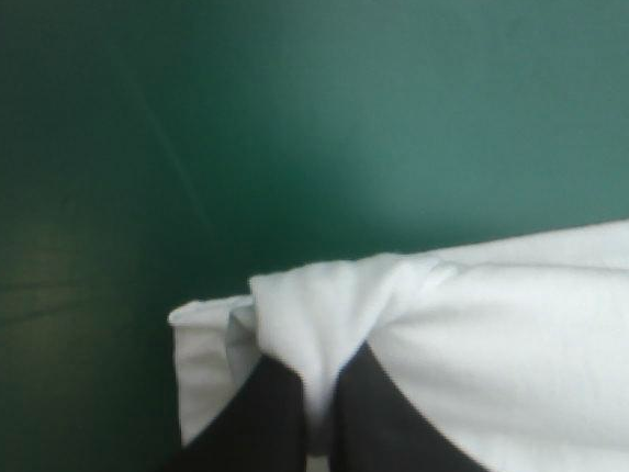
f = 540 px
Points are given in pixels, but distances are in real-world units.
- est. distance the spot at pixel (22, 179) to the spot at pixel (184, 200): 2 in
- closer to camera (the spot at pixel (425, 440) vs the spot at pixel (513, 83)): the spot at pixel (425, 440)
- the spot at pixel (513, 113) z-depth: 7 in
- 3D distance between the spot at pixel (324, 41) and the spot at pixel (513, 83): 2 in
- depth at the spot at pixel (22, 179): 7 in
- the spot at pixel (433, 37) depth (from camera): 6 in
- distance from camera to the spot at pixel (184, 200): 7 in
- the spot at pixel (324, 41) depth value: 6 in
